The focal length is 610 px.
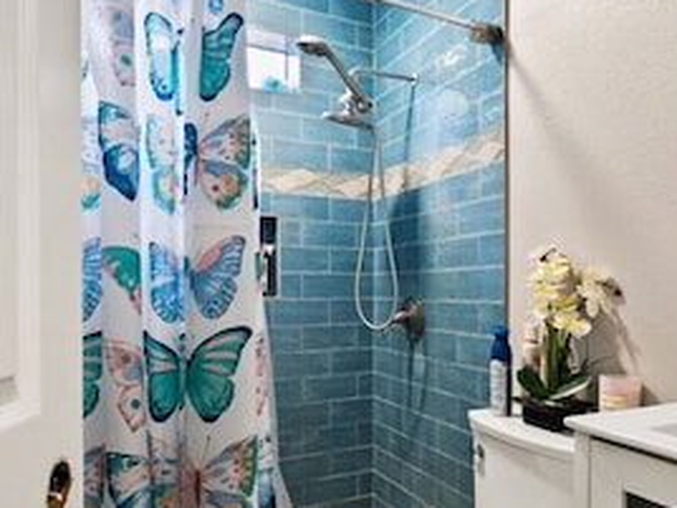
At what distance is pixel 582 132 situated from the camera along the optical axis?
1.44 metres

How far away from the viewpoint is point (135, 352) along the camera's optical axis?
1.40 m

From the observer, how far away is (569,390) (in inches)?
51.0

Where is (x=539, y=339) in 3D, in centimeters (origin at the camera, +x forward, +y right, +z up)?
(141, 49, -21)

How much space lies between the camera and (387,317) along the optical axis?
2358mm

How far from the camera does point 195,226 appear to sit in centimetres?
146

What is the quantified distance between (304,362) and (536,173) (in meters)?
1.19

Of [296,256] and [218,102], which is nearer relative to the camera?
[218,102]

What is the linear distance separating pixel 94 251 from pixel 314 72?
131 cm

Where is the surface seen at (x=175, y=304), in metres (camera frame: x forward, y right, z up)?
(1.44, -0.37, -0.12)

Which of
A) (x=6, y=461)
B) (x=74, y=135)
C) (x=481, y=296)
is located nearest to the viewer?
(x=6, y=461)

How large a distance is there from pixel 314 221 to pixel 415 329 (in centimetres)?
60

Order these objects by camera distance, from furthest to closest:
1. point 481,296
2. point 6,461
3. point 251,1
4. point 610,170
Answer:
point 251,1 → point 481,296 → point 610,170 → point 6,461

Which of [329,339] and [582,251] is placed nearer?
[582,251]

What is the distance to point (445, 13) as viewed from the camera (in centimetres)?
194

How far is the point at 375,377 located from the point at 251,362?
1.07 meters

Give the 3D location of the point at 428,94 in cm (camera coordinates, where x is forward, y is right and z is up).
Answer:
(211, 33, 55)

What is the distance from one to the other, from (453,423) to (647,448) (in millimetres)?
1119

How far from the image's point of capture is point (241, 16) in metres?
1.55

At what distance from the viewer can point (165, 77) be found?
1.49 meters

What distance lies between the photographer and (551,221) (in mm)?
1531

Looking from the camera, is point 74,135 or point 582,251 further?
point 582,251

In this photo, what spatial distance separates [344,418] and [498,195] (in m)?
1.15
